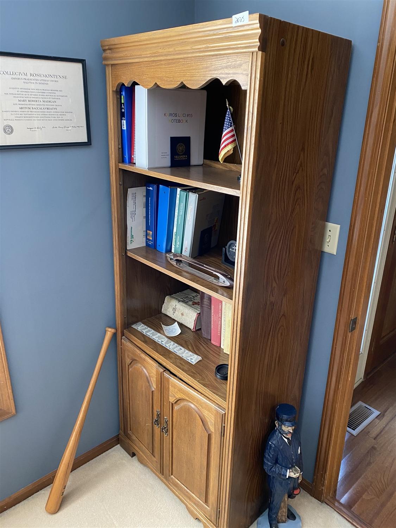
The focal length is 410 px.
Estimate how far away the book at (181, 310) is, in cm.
190.9
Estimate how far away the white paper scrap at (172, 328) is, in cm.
185.1
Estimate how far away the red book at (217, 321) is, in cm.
170.2
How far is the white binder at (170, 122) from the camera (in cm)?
155.8
